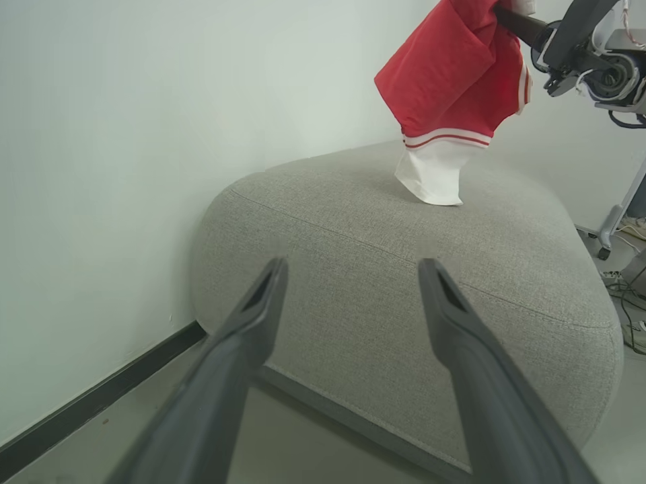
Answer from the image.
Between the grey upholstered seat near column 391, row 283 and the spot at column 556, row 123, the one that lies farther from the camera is the spot at column 556, row 123.
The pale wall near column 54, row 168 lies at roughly 32.9 cm from the camera.
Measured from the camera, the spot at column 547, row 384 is 29.8 cm away.
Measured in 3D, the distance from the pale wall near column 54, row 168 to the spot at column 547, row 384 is 52.6 cm.
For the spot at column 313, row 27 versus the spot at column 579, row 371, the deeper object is the spot at column 313, row 27.
